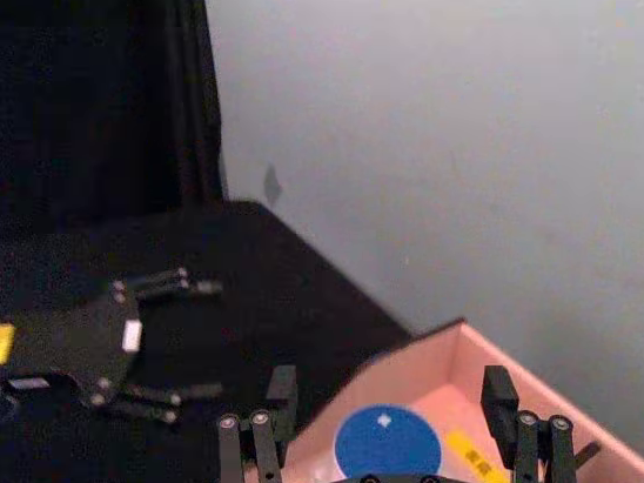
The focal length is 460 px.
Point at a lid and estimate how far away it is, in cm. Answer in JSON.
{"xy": [386, 447], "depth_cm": 22.5}
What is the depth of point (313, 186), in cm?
64.2
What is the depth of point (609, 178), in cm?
30.0
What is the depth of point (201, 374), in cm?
44.6
